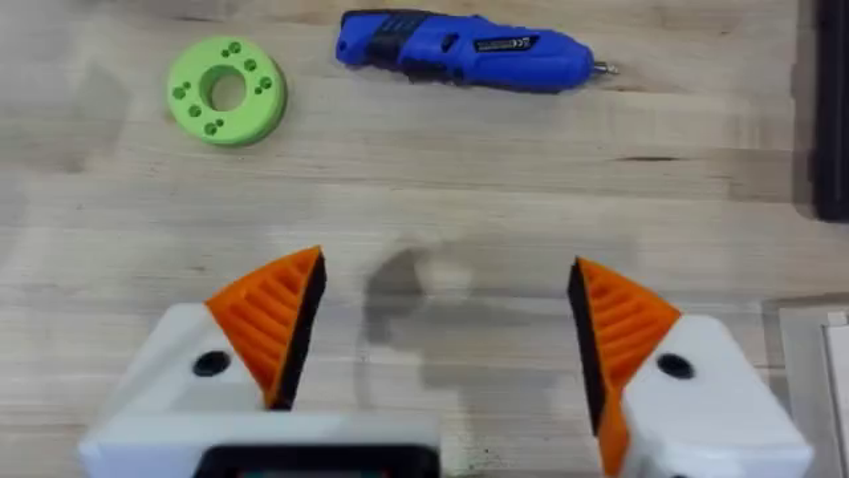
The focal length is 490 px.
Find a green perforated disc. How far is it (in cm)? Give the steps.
Position in the image: (226, 55)
Endpoints: (167, 91), (285, 91)
Size in the image = 285 - 167 = 118 px
Physical size ≈ 9.3 cm
Depth = focal length × physical size / size in the image = 490 × 9.3 / 118 = 38.6 cm
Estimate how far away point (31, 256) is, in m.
0.40
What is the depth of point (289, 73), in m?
0.41
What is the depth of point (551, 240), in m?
0.41
